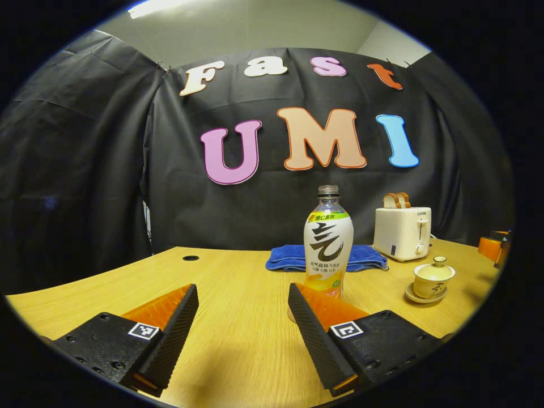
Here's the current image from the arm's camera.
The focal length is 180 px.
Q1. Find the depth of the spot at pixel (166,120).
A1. ~76.1 centimetres

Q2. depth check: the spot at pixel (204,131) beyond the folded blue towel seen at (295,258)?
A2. yes

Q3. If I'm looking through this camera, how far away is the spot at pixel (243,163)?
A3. ~77.2 centimetres

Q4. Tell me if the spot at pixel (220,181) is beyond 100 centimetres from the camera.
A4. no

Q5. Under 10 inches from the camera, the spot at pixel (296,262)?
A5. no

